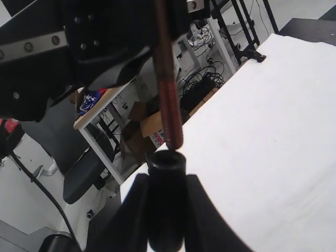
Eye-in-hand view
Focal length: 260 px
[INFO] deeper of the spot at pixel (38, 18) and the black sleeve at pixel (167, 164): spot at pixel (38, 18)
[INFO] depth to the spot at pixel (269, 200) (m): 0.36
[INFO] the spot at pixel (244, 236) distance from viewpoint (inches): 13
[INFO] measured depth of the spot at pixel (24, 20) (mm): 141
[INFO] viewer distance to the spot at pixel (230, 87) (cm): 65
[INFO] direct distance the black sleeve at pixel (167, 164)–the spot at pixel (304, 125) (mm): 385
